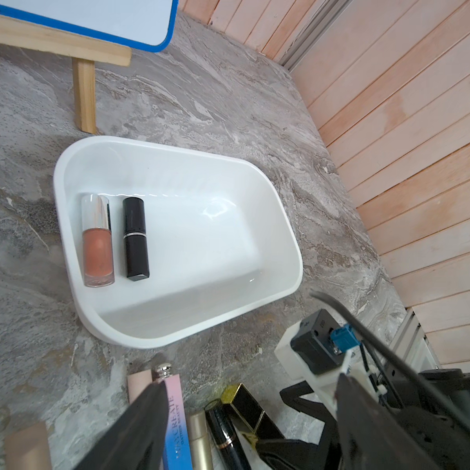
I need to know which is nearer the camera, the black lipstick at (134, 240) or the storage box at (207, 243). The black lipstick
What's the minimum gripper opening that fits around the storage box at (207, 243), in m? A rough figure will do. Approx. 0.16 m
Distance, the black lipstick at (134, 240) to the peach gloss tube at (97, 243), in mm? Approx. 31 mm
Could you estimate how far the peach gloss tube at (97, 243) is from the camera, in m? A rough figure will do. Approx. 0.22 m
